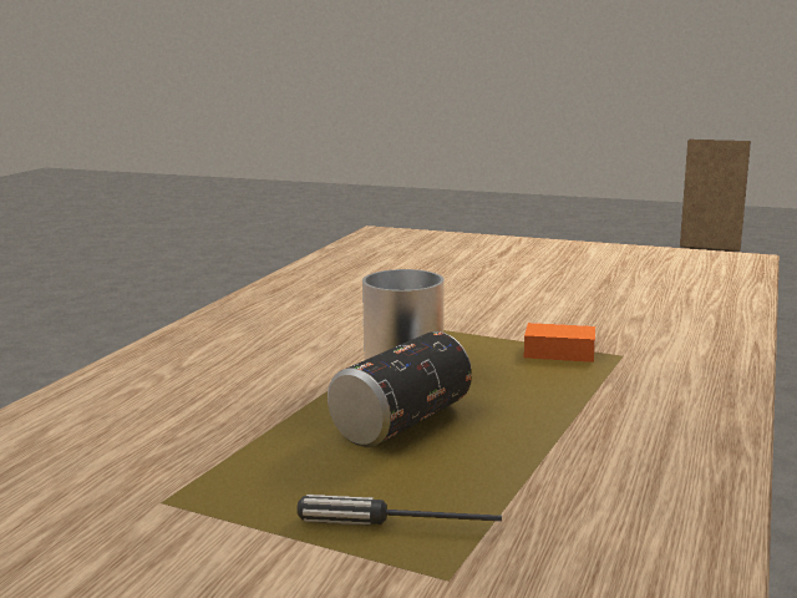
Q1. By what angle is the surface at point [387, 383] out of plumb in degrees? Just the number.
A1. 46

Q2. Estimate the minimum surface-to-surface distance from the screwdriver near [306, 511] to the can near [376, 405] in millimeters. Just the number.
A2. 93

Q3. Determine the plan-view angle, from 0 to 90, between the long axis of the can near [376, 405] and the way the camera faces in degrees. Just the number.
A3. 39

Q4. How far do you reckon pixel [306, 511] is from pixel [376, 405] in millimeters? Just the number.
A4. 121

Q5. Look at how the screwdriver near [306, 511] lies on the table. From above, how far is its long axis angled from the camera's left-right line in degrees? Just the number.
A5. 7

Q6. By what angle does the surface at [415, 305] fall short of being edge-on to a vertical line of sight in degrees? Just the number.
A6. 0

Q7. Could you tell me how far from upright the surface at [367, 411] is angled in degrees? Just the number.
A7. 0

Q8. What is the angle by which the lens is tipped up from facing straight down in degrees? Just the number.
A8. 73

